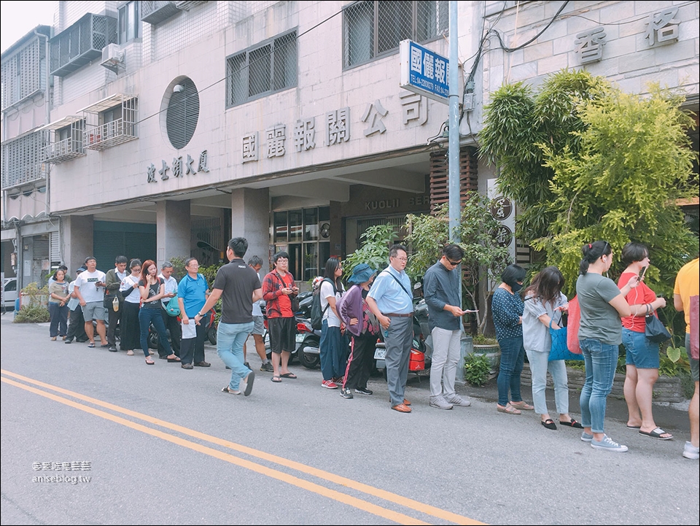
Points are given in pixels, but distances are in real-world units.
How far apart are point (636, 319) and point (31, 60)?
86.1 feet

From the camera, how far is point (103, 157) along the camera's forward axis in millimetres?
19078

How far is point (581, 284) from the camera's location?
521 cm

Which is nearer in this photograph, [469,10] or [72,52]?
[469,10]

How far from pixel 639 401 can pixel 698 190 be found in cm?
297

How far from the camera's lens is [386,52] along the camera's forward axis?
11.1m

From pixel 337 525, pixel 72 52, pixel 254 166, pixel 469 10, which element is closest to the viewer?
pixel 337 525

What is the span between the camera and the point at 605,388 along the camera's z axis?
16.7 ft

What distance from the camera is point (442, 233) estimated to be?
8.90 meters

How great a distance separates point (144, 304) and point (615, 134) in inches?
306

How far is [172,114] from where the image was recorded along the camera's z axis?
54.6ft

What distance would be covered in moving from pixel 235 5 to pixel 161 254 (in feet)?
24.5

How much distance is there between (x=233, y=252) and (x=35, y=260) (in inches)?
882

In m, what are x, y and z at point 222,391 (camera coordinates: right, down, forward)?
(-1.64, 1.65, 7.51)

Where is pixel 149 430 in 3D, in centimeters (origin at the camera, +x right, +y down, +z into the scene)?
(-192, 161, 559)

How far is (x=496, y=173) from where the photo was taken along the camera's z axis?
945 cm

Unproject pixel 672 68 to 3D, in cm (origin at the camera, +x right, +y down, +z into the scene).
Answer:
(419, -252, 757)

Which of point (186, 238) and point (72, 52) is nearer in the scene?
point (186, 238)

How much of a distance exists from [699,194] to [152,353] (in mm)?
9634

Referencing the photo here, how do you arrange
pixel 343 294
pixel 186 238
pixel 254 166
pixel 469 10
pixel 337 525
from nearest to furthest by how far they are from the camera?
pixel 337 525, pixel 343 294, pixel 469 10, pixel 254 166, pixel 186 238

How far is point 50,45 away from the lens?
23109mm

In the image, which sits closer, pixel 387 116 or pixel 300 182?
pixel 387 116

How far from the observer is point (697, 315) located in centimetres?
476
